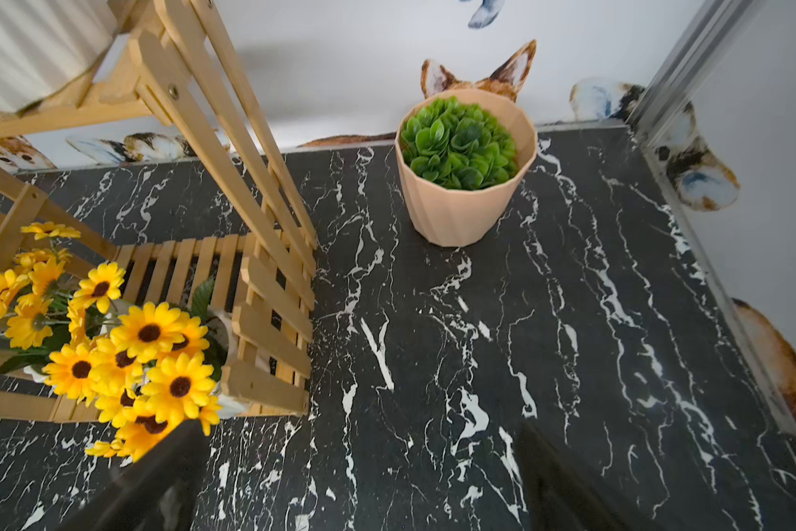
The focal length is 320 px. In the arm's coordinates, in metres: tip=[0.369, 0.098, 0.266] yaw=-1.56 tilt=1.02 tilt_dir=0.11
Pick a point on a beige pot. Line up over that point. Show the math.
Beige pot: at (455, 217)
Spot straight below the gripper: (400, 453)
Gap right in the picture ≈ 0.070 m
Gap up in the picture ≈ 0.194 m
Picture right, in the arm's axes = (cos(yaw), sin(yaw)) = (cos(-1.56), sin(-1.56)) = (0.011, -1.000)
Picture up, in the arm's axes = (-sin(yaw), cos(yaw)) = (1.000, 0.011)
Move = gap right · picture right + gap up · picture up = 0.070 · (0.011, -1.000) + 0.194 · (1.000, 0.011) = (0.195, -0.068) m
New position = tip + move = (0.369, 0.098) + (0.195, -0.068) = (0.564, 0.030) m
Distance to move = √(0.195² + (-0.068)²) = 0.207 m
Lined up before the move (within 0.02 m)? 0.207 ≥ 0.02, so no
